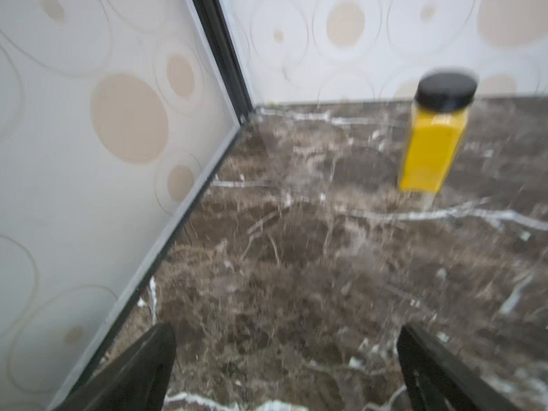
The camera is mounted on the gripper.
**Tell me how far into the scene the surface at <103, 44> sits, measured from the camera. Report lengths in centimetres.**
About 26.7 centimetres

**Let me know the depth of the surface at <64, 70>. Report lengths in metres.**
About 0.238 metres

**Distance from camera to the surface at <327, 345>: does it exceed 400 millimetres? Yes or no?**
No

